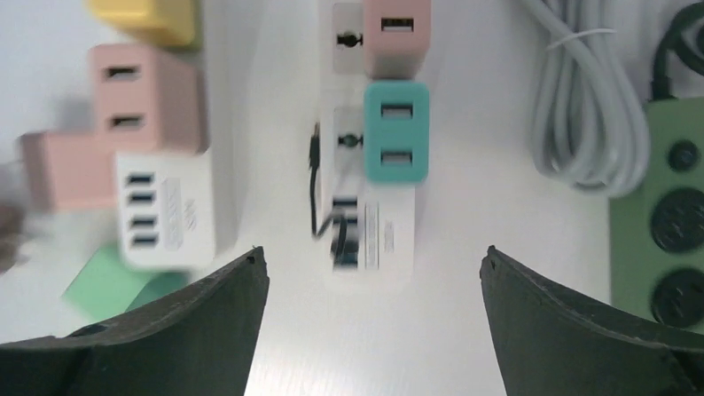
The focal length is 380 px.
> If a card slides sideways across the lens and the teal adapter near (398,100) is still visible after the plug near (155,19) is hidden, which side did the card come from, right or left? Answer in JSON.
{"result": "left"}
> If the plug near (155,19) and the teal adapter near (398,100) were packed into a tray keeping their left-to-right order from the photo, which end would the teal adapter near (398,100) go in, left or right? Answer in JSON.
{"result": "right"}
